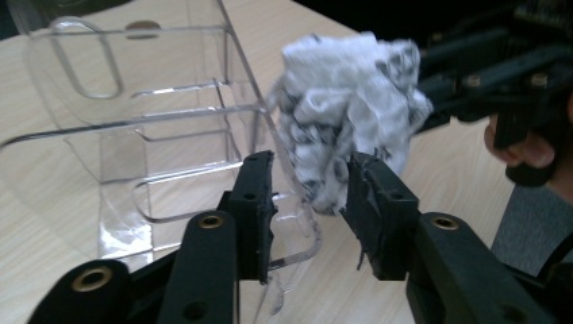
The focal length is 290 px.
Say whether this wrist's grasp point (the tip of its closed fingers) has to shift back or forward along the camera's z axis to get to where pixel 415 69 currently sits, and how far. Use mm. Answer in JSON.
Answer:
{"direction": "forward", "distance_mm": 23}

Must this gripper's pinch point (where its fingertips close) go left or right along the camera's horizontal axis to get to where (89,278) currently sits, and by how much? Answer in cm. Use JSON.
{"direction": "left", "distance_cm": 4.8}

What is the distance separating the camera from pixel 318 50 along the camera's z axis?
0.430ft

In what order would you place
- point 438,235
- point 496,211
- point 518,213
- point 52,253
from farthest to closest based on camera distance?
point 518,213, point 496,211, point 52,253, point 438,235

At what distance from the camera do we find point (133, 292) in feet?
0.199

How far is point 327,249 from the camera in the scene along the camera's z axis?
25.6 centimetres

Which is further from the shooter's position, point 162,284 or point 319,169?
point 319,169

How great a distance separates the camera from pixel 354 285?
24.0 cm

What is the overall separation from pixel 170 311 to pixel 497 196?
35.9 centimetres

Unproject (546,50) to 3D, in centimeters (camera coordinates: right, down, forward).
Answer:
(12.2, -5.3, 13.7)

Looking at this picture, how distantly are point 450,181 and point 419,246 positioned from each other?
28.7 cm

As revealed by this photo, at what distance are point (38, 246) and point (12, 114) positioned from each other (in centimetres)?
17.1

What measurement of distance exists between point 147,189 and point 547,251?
133.2 centimetres

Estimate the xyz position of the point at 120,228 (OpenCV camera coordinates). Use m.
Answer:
(-0.139, 0.056, 0.244)

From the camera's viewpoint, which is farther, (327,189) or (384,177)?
(327,189)

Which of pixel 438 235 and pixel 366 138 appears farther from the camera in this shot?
pixel 366 138

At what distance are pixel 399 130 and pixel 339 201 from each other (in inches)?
1.64

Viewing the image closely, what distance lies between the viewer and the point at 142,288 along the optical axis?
0.063 meters

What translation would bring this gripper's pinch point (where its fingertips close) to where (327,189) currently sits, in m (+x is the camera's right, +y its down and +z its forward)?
(0.010, 0.005, 0.025)

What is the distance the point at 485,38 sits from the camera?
0.522 feet

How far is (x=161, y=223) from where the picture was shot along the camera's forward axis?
0.254m

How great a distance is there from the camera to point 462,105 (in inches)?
5.30

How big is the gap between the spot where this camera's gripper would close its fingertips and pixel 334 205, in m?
0.032

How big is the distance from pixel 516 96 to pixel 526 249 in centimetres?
122.0

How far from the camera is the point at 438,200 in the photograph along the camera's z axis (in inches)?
11.77

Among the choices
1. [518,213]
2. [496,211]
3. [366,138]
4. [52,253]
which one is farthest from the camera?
[518,213]

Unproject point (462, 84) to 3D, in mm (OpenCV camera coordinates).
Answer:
(81, -36, 134)
